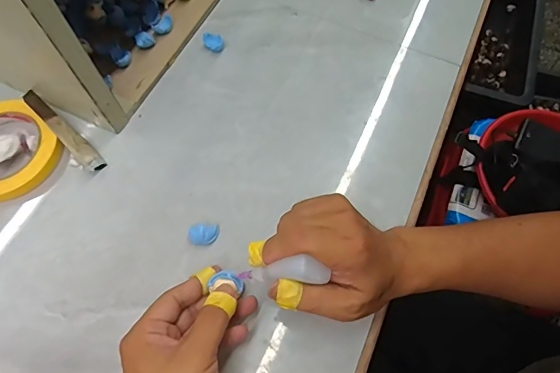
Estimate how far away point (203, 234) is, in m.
0.408
